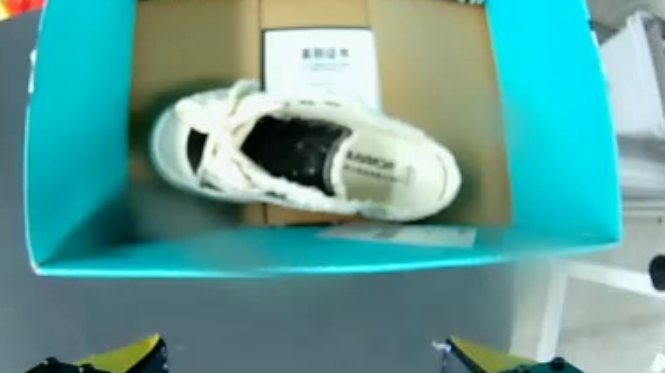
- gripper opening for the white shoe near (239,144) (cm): 7.8
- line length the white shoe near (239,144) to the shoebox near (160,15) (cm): 20.4
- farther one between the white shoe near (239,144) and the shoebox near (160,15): shoebox
